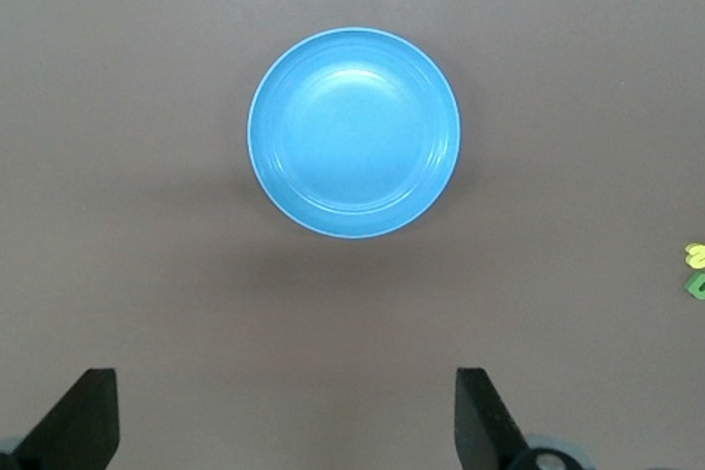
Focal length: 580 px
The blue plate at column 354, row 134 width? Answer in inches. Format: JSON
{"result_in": 7.7}
